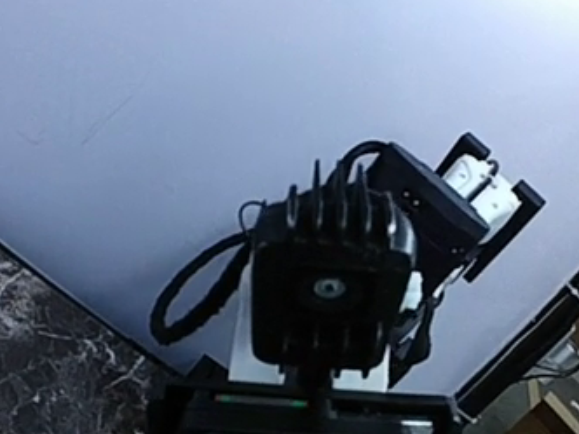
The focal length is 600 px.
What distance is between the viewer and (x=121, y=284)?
0.71 metres

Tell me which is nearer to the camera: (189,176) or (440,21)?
(440,21)

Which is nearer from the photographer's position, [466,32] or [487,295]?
[466,32]

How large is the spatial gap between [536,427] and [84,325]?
331.0cm

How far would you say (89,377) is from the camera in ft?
1.84

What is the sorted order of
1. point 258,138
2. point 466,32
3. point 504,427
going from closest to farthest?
1. point 466,32
2. point 258,138
3. point 504,427

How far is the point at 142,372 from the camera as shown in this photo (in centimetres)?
62.5

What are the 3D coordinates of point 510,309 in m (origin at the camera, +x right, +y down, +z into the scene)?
(0.261, 0.105, 0.669)

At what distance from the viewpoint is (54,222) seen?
69.3 centimetres

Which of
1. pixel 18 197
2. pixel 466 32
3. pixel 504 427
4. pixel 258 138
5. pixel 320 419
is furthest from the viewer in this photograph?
pixel 504 427

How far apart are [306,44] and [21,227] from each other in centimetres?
40.8

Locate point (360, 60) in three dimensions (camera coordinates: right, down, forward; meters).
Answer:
(0.073, -0.165, 0.613)

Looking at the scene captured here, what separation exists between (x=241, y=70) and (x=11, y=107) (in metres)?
0.28

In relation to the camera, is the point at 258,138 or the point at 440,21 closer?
the point at 440,21

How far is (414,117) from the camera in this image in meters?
0.62

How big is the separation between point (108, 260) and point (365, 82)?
36.3 centimetres

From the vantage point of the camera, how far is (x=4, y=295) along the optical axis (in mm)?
569

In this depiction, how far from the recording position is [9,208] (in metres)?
0.69

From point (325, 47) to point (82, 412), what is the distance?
17.16 inches

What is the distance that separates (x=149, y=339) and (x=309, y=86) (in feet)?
1.18

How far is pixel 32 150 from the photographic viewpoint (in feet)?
2.21

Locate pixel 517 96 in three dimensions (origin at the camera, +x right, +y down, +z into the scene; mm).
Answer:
(242, -133, 606)

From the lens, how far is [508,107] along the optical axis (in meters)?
0.61
